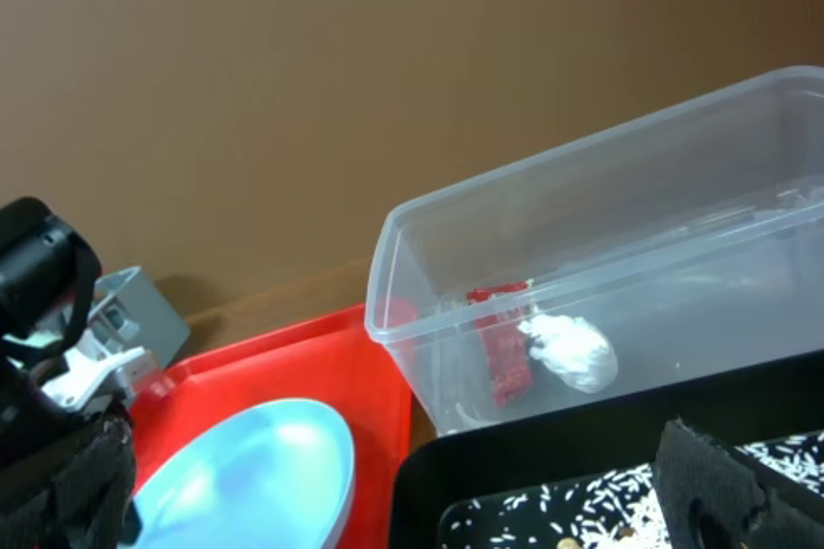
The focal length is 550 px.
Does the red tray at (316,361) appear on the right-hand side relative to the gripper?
no
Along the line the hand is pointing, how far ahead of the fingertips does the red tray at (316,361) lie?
about 33 cm
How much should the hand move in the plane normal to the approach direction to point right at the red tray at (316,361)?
7 cm to the left, 22 cm down
